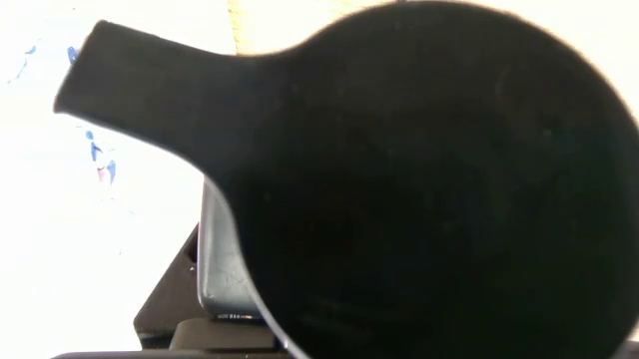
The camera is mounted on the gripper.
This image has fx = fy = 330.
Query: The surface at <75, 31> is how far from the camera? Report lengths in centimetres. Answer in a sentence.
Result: The surface at <75, 31> is at a depth of 24.9 cm.
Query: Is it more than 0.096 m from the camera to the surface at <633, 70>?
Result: yes
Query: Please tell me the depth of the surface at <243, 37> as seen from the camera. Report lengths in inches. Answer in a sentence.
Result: From the lens, the surface at <243, 37> is about 9.6 in away.
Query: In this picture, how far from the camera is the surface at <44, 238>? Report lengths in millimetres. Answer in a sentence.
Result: The surface at <44, 238> sits 305 mm from the camera.
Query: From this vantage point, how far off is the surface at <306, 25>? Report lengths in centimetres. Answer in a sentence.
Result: From where the picture was taken, the surface at <306, 25> is about 23.5 cm away.
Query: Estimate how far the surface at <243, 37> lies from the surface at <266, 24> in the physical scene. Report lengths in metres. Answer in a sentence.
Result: The straight-line distance between the surface at <266, 24> and the surface at <243, 37> is 0.020 m.
